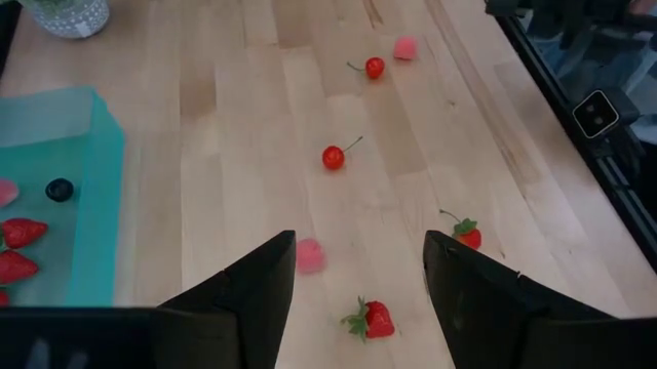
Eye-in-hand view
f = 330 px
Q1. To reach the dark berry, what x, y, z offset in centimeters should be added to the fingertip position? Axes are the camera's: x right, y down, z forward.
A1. -30.5, -1.9, 24.8

